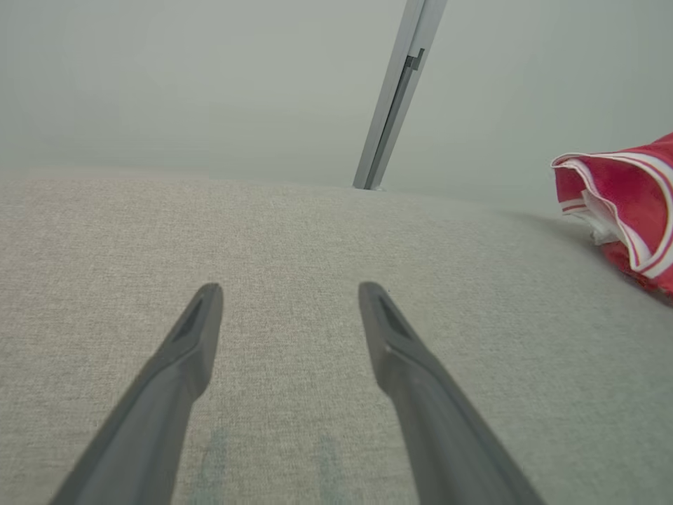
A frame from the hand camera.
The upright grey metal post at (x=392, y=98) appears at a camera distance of 65 cm.
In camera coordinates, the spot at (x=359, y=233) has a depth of 31 cm.
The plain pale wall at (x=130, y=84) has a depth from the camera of 50 cm.
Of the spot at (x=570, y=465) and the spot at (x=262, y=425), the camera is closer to the spot at (x=262, y=425).
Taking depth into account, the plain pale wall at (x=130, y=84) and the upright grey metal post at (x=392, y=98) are 45 cm apart.
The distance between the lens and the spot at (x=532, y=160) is 81 cm.
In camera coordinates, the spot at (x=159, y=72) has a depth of 51 cm.
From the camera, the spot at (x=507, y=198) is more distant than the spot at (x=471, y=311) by 61 cm.
